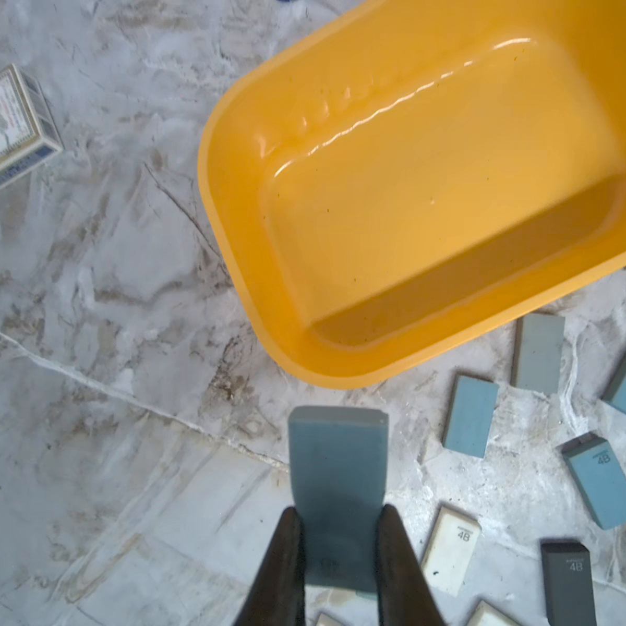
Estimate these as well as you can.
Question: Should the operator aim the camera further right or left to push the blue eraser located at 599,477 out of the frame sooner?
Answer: left

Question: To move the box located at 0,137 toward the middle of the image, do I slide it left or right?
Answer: right

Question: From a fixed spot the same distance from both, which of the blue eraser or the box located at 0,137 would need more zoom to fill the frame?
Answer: the blue eraser

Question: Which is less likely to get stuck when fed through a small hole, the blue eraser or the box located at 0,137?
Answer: the blue eraser

